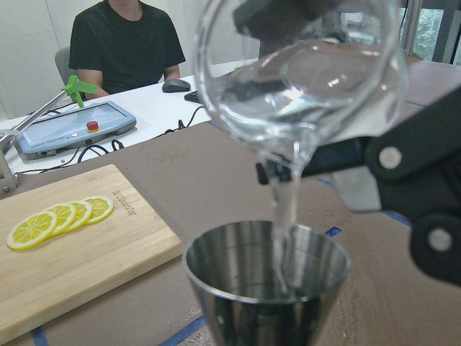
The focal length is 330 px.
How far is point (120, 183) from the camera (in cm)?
49.1
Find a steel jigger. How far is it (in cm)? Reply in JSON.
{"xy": [267, 287], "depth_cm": 20.5}
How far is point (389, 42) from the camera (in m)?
0.08
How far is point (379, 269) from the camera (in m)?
0.35
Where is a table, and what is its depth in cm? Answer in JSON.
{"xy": [160, 109], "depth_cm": 109.1}
